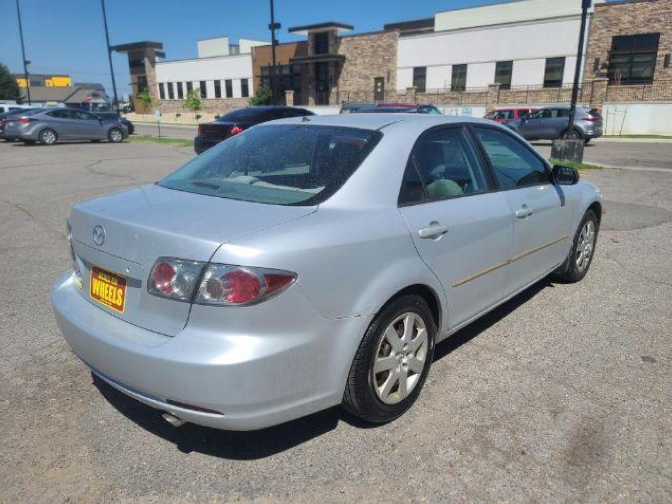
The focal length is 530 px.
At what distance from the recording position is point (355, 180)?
2697 millimetres

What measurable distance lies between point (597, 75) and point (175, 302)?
126ft

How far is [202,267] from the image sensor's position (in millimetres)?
2174

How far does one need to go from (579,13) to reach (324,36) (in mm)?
21366

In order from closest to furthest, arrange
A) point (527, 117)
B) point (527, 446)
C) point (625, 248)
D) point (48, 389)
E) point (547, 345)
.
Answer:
1. point (527, 446)
2. point (48, 389)
3. point (547, 345)
4. point (625, 248)
5. point (527, 117)

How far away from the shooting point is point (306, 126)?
11.2ft

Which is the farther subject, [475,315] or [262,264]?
[475,315]

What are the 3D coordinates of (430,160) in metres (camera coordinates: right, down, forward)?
(0.57, -0.55, 3.18)

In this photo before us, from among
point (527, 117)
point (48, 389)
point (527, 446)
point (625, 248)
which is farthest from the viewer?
point (527, 117)

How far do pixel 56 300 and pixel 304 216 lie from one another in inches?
60.1

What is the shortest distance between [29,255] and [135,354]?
14.4 feet

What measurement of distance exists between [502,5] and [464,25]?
347 centimetres

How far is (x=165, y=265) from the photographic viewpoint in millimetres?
2260

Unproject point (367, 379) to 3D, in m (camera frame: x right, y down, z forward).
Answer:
(0.15, 0.63, 2.61)

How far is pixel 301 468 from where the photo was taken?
2523mm

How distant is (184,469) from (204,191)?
1425 mm

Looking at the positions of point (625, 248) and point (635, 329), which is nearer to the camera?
point (635, 329)

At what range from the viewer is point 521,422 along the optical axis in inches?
113

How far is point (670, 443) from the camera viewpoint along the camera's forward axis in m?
2.68

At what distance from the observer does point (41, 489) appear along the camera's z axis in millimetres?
2374

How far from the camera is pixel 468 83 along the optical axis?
39.6 meters

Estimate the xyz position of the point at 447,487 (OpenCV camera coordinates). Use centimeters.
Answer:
(50, 107, 238)

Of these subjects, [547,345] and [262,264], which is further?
[547,345]
